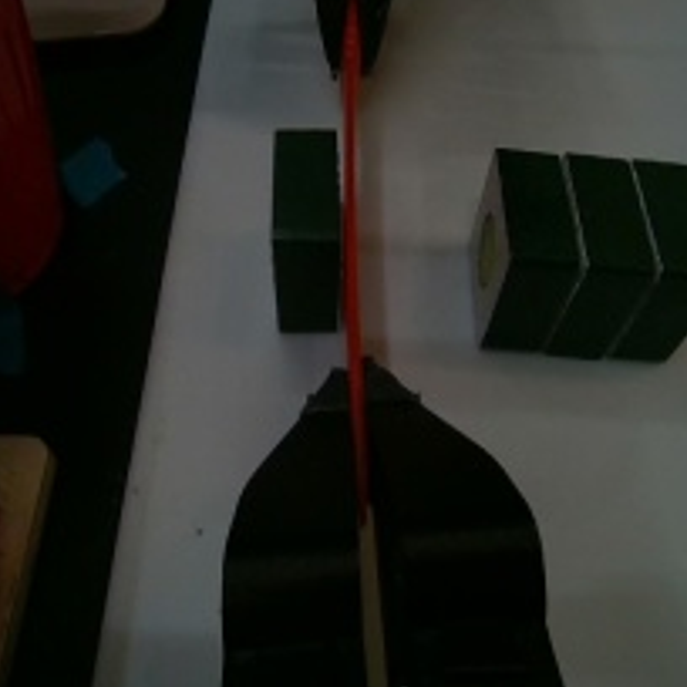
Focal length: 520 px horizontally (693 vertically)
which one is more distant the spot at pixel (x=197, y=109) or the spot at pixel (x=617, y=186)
the spot at pixel (x=197, y=109)

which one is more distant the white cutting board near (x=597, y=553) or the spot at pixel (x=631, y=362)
the spot at pixel (x=631, y=362)

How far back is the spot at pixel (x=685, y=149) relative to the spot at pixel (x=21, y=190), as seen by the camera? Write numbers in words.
seven centimetres

